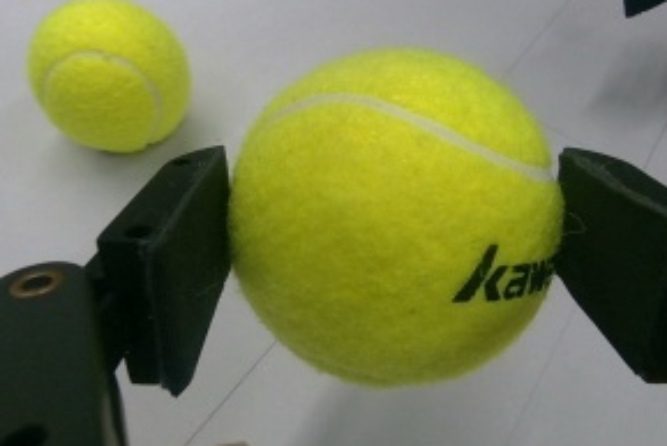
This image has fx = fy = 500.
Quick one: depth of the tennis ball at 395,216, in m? Roughly 0.067 meters from the viewpoint.
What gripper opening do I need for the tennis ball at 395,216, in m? Just about 0.055 meters.
